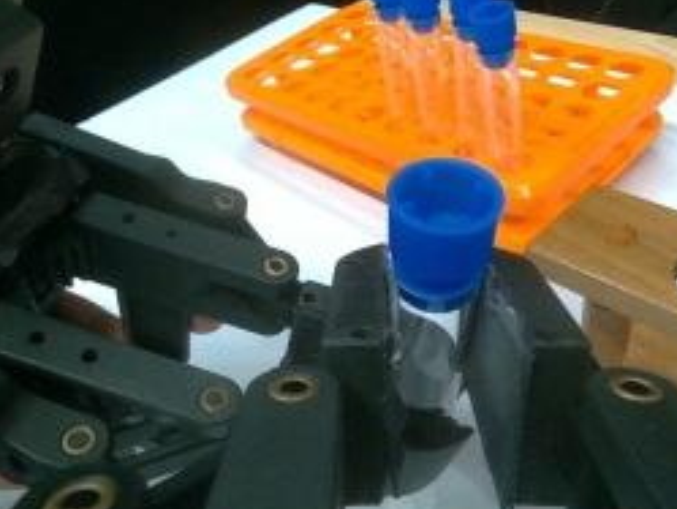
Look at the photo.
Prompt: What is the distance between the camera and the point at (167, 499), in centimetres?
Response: 6.3 cm from the camera.

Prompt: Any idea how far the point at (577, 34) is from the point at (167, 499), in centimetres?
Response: I'd say 49.9 cm.

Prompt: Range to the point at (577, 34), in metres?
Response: Around 0.467 m.

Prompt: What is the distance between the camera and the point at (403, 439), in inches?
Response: Its depth is about 3.5 in.

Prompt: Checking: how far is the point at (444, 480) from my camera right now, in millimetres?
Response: The point at (444, 480) sits about 204 mm away.

